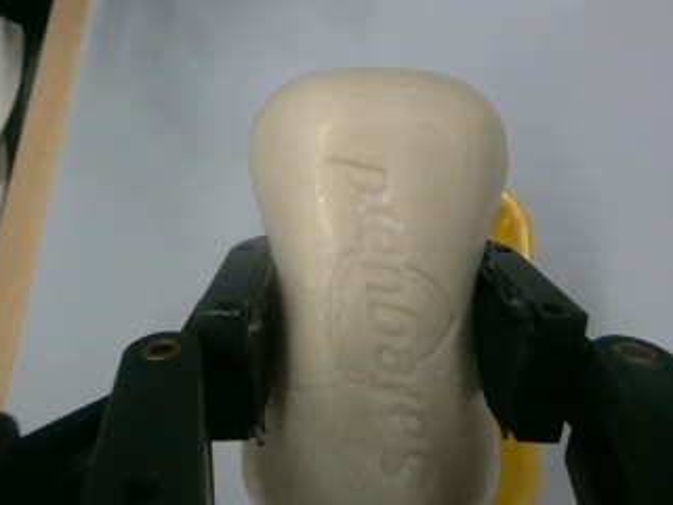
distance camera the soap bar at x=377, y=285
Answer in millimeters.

About 77 mm

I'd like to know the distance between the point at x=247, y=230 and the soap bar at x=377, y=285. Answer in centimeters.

About 14.6 cm

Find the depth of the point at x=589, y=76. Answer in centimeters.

About 24.2 cm

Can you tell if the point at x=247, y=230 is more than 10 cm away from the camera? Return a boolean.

True

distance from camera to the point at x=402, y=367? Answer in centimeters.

About 7.8 cm

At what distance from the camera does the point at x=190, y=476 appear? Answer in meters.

About 0.046 m

